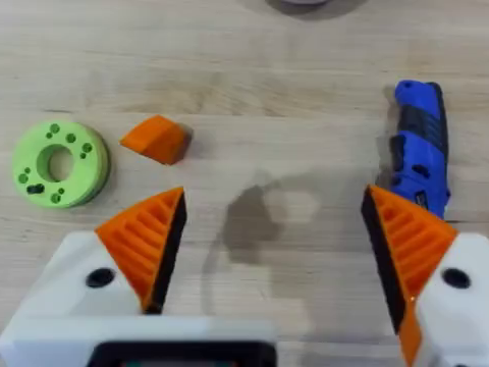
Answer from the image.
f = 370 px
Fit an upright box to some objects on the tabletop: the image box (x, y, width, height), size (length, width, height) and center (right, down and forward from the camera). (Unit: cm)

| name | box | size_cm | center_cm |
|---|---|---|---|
| orange plastic piece | [120, 115, 71, 50] | [3.8, 2.8, 8.6] | [-7.4, -4.0, 34.8] |
| green plastic ring | [12, 120, 97, 88] | [9.0, 8.6, 2.8] | [-18.1, -2.0, 38.5] |

